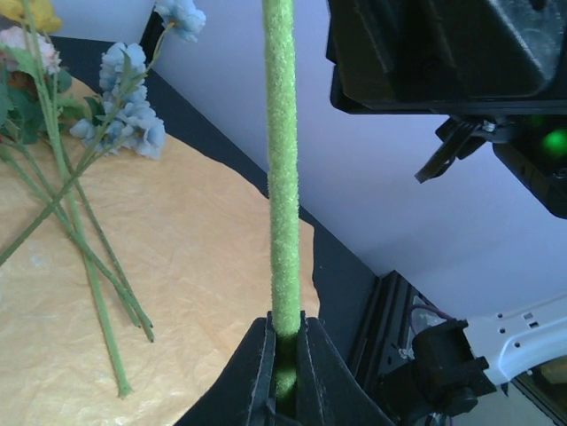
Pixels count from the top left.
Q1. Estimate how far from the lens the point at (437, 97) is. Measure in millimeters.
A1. about 111 millimeters

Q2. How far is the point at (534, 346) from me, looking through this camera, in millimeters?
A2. about 351 millimeters

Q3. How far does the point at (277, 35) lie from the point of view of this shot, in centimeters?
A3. about 7.1 centimeters

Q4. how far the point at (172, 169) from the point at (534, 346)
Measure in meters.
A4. about 0.506 meters

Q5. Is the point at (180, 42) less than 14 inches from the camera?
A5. no

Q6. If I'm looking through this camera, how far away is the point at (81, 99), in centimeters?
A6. about 51.1 centimeters

